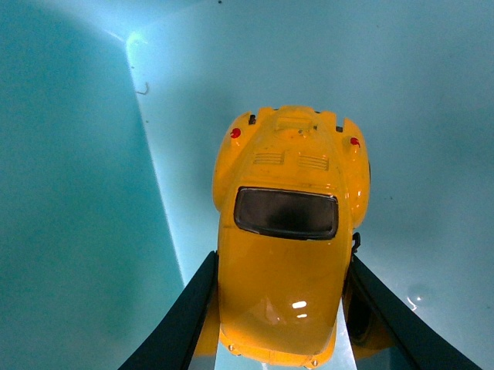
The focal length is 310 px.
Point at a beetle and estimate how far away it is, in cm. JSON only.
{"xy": [284, 230], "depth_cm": 7.8}
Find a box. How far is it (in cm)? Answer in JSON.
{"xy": [432, 116], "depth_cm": 12.2}
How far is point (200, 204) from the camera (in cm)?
15.2
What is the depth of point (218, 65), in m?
0.14
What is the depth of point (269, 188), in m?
0.08
